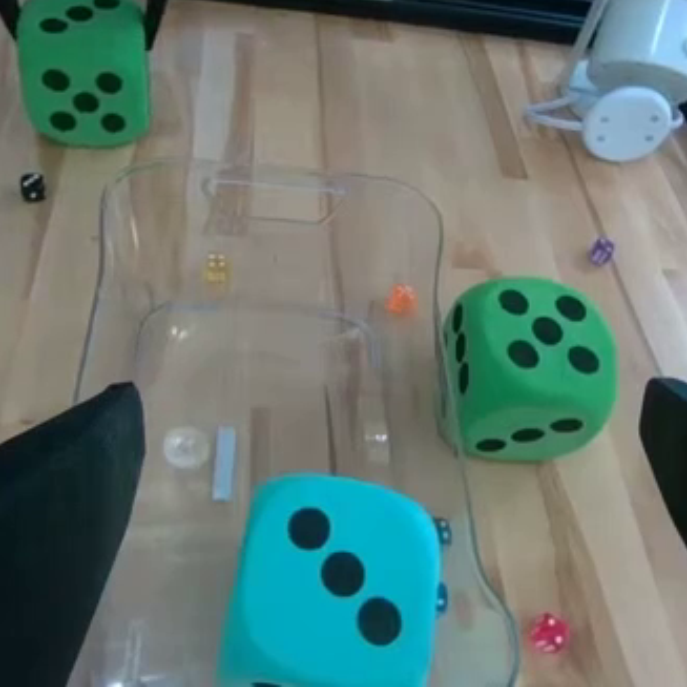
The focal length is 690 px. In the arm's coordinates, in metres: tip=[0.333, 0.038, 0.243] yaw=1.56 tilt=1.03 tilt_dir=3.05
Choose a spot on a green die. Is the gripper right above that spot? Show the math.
Green die: pixel (530, 347)
Spot straight below the gripper: (317, 656)
Gap right in the picture ≈ 0.105 m
Gap up in the picture ≈ 0.146 m
Picture right, in the arm's axes = (cos(yaw), sin(yaw)) = (cos(1.56), sin(1.56)) = (0.011, 1.000)
Picture up, in the arm's axes = (-sin(yaw), cos(yaw)) = (-1.000, 0.011)
Move = gap right * picture right + gap up * picture up = 0.105 * (0.011, 1.000) + 0.146 * (-1.000, 0.011) = (-0.145, 0.107) m
Goal = tip + move = (0.333, 0.038) + (-0.145, 0.107) = (0.188, 0.145) m
Length of the move = sqrt((-0.145)^2 + 0.107^2) = 0.180 m
Lined up (within 0.02 m)? 0.180 >= 0.02, so no
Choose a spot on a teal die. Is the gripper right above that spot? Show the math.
Teal die: pixel (330, 625)
Spot straight below the gripper: (317, 656)
Gap right in the picture ≈ 0.005 m
Gap up in the picture ≈ 0.010 m
Picture right, in the arm's axes = (cos(yaw), sin(yaw)) = (cos(1.56), sin(1.56)) = (0.011, 1.000)
Picture up, in the arm's axes = (-sin(yaw), cos(yaw)) = (-1.000, 0.011)
Move = gap right * picture right + gap up * picture up = 0.005 * (0.011, 1.000) + 0.010 * (-1.000, 0.011) = (-0.010, 0.005) m
Goal = tip + move = (0.333, 0.038) + (-0.010, 0.005) = (0.323, 0.043) m
Length of the move = sqrt((-0.010)^2 + 0.005^2) = 0.011 m
Lined up (within 0.02 m)? 0.011 < 0.02, so yes
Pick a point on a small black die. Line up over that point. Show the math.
Small black die: pixel (30, 181)
Spot straight below the gripper: (317, 656)
Gap right in the picture ≈ -0.188 m
Gap up in the picture ≈ 0.283 m
Picture right, in the arm's axes = (cos(yaw), sin(yaw)) = (cos(1.56), sin(1.56)) = (0.011, 1.000)
Picture up, in the arm's axes = (-sin(yaw), cos(yaw)) = (-1.000, 0.011)
Move = gap right * picture right + gap up * picture up = -0.188 * (0.011, 1.000) + 0.283 * (-1.000, 0.011) = (-0.285, -0.185) m
Goal = tip + move = (0.333, 0.038) + (-0.285, -0.185) = (0.048, -0.147) m
Length of the move = sqrt((-0.285)^2 + (-0.185)^2) = 0.340 m
Already lined up (within 0.02 m)? 0.340 >= 0.02, so no
